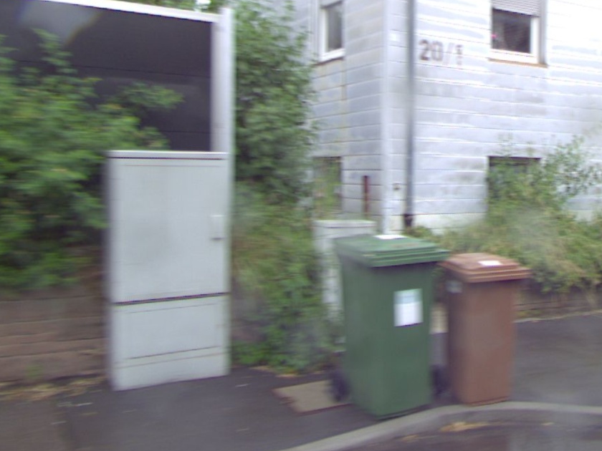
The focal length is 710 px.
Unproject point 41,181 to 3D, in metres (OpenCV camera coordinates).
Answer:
(-1.58, -0.27, 4.73)

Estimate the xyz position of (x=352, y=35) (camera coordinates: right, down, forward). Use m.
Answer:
(0.67, -2.31, 8.87)

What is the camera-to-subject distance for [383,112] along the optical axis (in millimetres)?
8428

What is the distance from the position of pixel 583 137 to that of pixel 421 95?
2966 millimetres

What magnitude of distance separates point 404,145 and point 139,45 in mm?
3906

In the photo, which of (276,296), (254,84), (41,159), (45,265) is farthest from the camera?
(254,84)

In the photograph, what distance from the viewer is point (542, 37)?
9445mm

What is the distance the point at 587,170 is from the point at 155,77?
6832 mm

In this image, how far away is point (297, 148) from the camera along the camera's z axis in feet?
22.8

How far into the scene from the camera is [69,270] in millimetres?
5205

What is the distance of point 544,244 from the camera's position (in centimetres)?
708

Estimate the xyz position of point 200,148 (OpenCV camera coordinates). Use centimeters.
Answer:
(-68, -52, 511)

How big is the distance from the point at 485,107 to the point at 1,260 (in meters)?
6.21

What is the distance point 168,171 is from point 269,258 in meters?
1.15

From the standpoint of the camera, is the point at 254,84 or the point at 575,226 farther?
the point at 575,226

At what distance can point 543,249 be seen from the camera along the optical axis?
7.12 metres

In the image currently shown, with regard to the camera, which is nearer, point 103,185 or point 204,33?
point 103,185

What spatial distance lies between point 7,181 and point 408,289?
103 inches

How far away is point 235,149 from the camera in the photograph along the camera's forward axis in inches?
250

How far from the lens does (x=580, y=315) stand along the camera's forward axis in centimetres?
696

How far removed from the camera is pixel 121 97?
18.1 feet

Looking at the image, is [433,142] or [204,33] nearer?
[204,33]

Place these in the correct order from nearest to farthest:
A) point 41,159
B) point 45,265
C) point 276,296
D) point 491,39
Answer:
point 41,159
point 45,265
point 276,296
point 491,39
